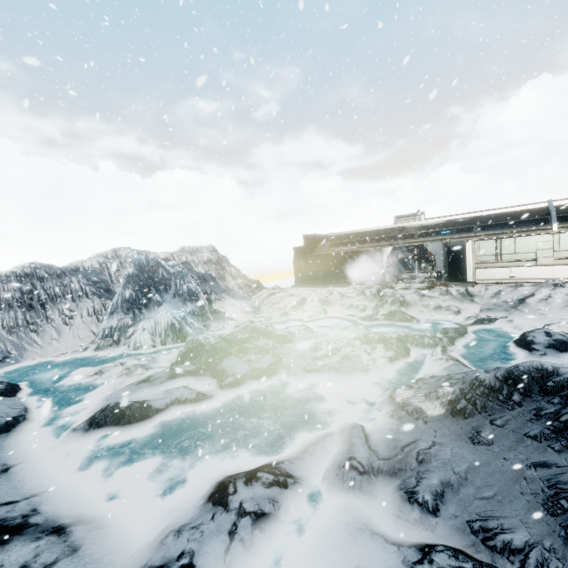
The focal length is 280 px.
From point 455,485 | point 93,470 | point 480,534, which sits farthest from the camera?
point 93,470

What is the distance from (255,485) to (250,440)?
1949 millimetres

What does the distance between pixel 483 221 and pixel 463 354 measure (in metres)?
13.2

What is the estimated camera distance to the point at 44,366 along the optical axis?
13.7 m

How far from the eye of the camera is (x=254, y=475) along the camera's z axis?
504 centimetres

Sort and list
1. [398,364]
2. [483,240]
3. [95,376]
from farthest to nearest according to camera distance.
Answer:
[483,240]
[95,376]
[398,364]

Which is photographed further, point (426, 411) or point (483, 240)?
point (483, 240)

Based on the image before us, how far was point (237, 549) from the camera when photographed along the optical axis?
405 cm

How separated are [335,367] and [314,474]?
4.47 meters

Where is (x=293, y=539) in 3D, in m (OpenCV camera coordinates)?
(0.14, 3.89, 4.33)

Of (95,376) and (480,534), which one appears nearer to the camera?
(480,534)

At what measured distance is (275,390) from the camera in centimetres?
906

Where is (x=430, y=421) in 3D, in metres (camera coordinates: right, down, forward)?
(3.15, 2.94, 6.08)

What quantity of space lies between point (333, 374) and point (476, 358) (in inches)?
209

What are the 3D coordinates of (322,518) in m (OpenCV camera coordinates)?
(0.62, 3.76, 4.55)

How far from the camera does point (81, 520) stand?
478 centimetres

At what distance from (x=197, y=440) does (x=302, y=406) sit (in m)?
2.88

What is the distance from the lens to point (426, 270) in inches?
1062

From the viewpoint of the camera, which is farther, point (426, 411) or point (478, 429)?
point (426, 411)

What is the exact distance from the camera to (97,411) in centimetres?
836

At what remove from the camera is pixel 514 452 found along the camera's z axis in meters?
4.64

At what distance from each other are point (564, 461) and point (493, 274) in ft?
53.4

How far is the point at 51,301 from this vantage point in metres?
17.8
